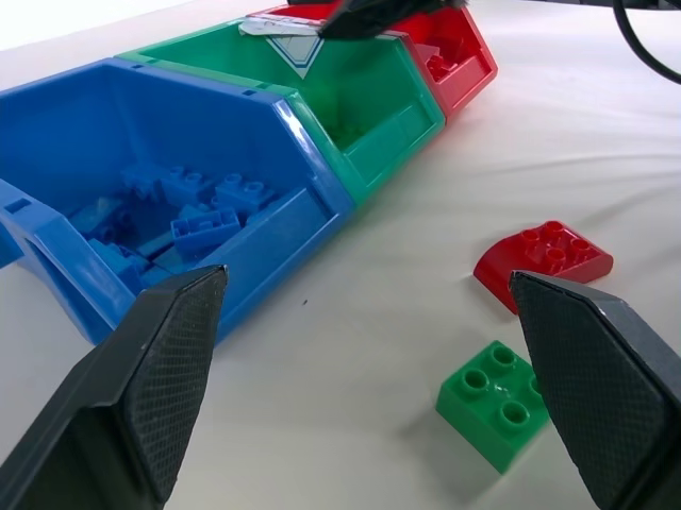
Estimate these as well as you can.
please estimate depth for the spot at pixel (505, 376) 5.9 in
Distance of the spot at pixel (475, 123) from the lens? 13.7 in
Which is nearer to the camera, would you say: the spot at pixel (222, 199) or the spot at pixel (195, 339)? the spot at pixel (195, 339)
How far from the camera would you say the spot at pixel (472, 308) is? 8.0 in
which of the spot at pixel (420, 200) and the spot at pixel (577, 94) does the camera see from farther away the spot at pixel (577, 94)
Find the distance between the spot at pixel (195, 339) and the spot at pixel (505, 376). 4.5 in
